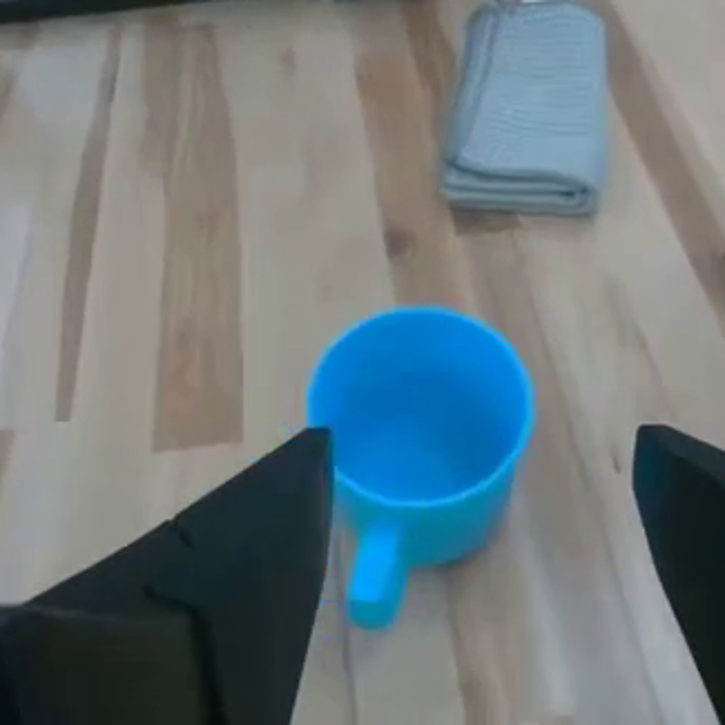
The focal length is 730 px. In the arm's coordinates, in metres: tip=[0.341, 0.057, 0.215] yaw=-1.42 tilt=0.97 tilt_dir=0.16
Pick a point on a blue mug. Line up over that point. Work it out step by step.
Blue mug: pixel (422, 433)
Where the gripper would land: (446, 692)
Gap right in the image ≈ -0.009 m
Gap up in the image ≈ 0.112 m
Image right, in the arm's axes = (cos(yaw), sin(yaw)) = (cos(-1.42), sin(-1.42)) = (0.150, -0.989)
Image up, in the arm's axes = (-sin(yaw), cos(yaw)) = (0.989, 0.150)
Move = gap right * image right + gap up * image up = -0.009 * (0.150, -0.989) + 0.112 * (0.989, 0.150) = (0.109, 0.026) m
Goal = tip + move = (0.341, 0.057) + (0.109, 0.026) = (0.450, 0.083) m
Length of the move = sqrt(0.109^2 + 0.026^2) = 0.112 m
Lined up to begin with (within 0.02 m)? 0.112 >= 0.02, so no
